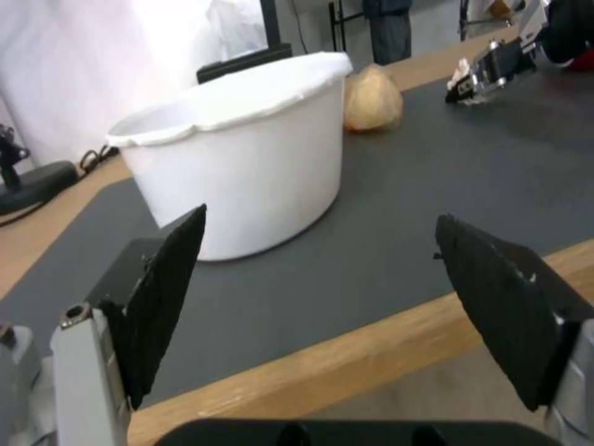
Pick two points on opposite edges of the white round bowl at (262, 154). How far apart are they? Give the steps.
Real size ~ 17.2 cm
Opposite edges: (147, 204), (343, 119)
Apparent size = sqrt((343 - 147)**2 + (204 - 119)**2) = 214 px
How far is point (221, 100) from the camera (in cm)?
38.1
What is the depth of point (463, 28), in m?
2.061
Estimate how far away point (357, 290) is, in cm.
19.4
